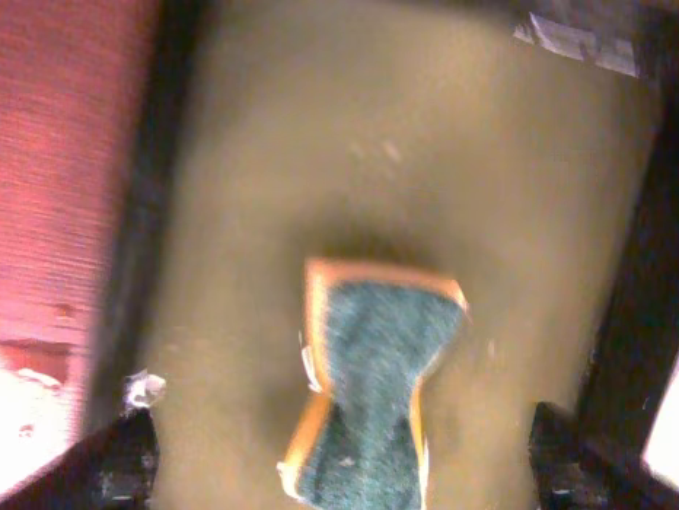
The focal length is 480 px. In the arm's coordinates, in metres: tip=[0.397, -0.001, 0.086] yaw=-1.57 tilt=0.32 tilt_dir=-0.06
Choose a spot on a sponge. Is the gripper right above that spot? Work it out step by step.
Sponge: at (385, 311)
Where the gripper would land: (340, 333)
Error right in the picture ≈ 0.016 m
Error up in the picture ≈ 0.008 m
Picture right, in the arm's axes = (cos(yaw), sin(yaw)) = (cos(-1.57), sin(-1.57)) = (0.001, -1.000)
Picture up, in the arm's axes = (-sin(yaw), cos(yaw)) = (1.000, 0.001)
Move = error right * picture right + error up * picture up = 0.016 * (0.001, -1.000) + 0.008 * (1.000, 0.001) = (0.008, -0.016) m
New position = tip + move = (0.397, -0.001) + (0.008, -0.016) = (0.405, -0.017) m
Length of the move = sqrt(0.008^2 + (-0.016)^2) = 0.018 m
Lined up (within 0.02 m)? 0.018 < 0.02, so yes
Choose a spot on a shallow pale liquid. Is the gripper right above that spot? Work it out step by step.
Shallow pale liquid: at (401, 139)
Where the gripper would land: (340, 333)
Error right in the picture ≈ 0.023 m
Error up in the picture ≈ 0.069 m
Picture right, in the arm's axes = (cos(yaw), sin(yaw)) = (cos(-1.57), sin(-1.57)) = (0.001, -1.000)
Picture up, in the arm's axes = (-sin(yaw), cos(yaw)) = (1.000, 0.001)
Move = error right * picture right + error up * picture up = 0.023 * (0.001, -1.000) + 0.069 * (1.000, 0.001) = (0.069, -0.023) m
New position = tip + move = (0.397, -0.001) + (0.069, -0.023) = (0.466, -0.024) m
Length of the move = sqrt(0.069^2 + (-0.023)^2) = 0.073 m
Lined up (within 0.02 m)? 0.073 >= 0.02, so no
